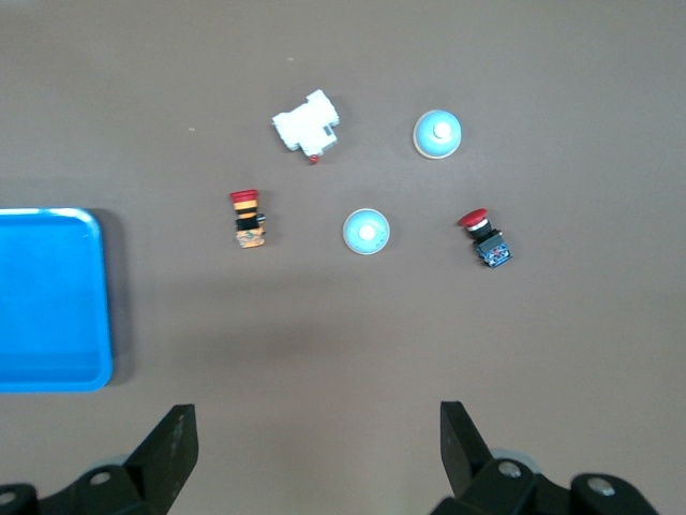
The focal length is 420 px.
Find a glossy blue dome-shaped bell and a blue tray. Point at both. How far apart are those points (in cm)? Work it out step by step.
Glossy blue dome-shaped bell: at (436, 136), depth ≈ 53.7 cm
Blue tray: at (56, 349), depth ≈ 61.5 cm
Offset in the image plane ≈ 62.5 cm
Depth offset = 61.5 - 53.7 = 7.8 cm
Distance = √(offset in the image plane² + depth offset²) = √(62.5² + 7.8²) = 63.0 cm
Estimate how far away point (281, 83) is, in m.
0.567
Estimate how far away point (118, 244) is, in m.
0.597
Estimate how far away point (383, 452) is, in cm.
62.9
